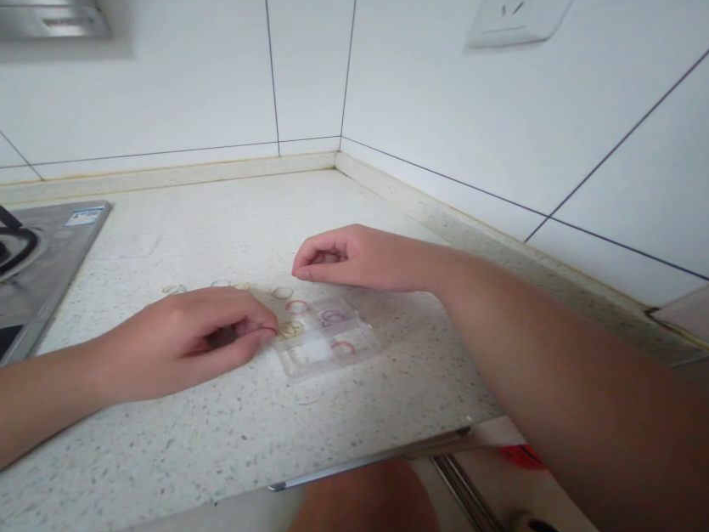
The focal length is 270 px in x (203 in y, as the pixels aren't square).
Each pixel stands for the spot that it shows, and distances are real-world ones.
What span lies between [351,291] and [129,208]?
42.4 cm

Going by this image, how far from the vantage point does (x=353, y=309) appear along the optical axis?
25.9 centimetres

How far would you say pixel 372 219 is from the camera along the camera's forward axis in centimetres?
40.5

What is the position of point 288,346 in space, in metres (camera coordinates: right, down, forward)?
(-0.054, 0.088, 0.216)

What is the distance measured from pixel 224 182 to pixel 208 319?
46.6cm

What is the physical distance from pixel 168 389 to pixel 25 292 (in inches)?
9.95

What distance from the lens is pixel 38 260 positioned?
242mm

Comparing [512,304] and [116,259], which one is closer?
[512,304]

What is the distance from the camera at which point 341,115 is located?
52.4 cm

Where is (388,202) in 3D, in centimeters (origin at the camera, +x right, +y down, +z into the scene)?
(5.0, -13.5, 44.5)

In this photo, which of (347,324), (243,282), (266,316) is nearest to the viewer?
(266,316)

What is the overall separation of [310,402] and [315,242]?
6.40 inches

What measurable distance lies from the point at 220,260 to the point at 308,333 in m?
0.16

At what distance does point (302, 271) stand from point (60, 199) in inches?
21.63

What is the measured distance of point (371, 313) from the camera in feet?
0.85

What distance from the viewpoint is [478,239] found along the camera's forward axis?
33.7 cm

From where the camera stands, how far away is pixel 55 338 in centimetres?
18.4

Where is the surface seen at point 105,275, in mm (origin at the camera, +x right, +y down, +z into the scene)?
(-286, 16, 249)

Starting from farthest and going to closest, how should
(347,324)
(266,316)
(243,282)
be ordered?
(243,282) → (347,324) → (266,316)

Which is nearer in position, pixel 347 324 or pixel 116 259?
pixel 347 324

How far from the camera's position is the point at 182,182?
0.46m

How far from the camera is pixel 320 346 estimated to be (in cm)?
22.1

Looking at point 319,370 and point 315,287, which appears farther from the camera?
point 315,287
